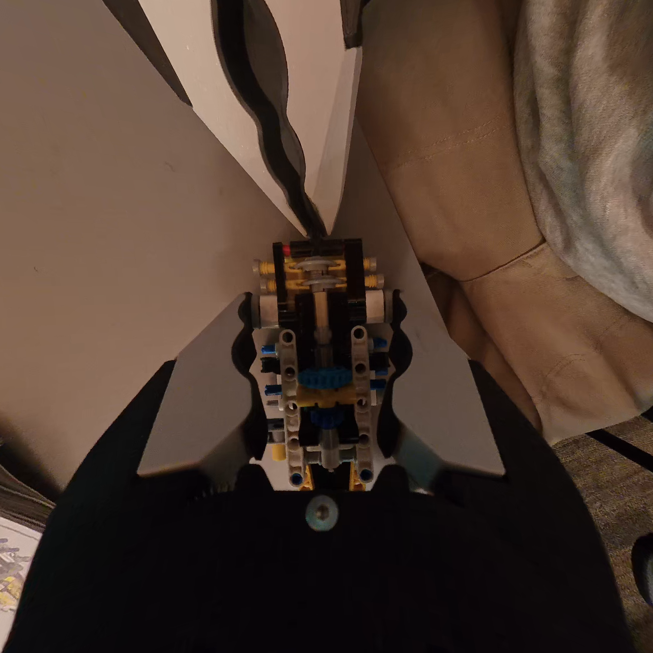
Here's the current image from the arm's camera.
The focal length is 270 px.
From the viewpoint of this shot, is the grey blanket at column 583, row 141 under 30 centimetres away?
yes
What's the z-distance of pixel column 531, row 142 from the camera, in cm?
15.4 centimetres
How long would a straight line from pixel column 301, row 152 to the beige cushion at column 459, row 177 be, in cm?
12.1 centimetres
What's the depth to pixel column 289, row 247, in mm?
124 millimetres
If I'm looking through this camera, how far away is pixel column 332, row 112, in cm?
8.8 centimetres
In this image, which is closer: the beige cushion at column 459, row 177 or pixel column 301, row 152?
pixel column 301, row 152
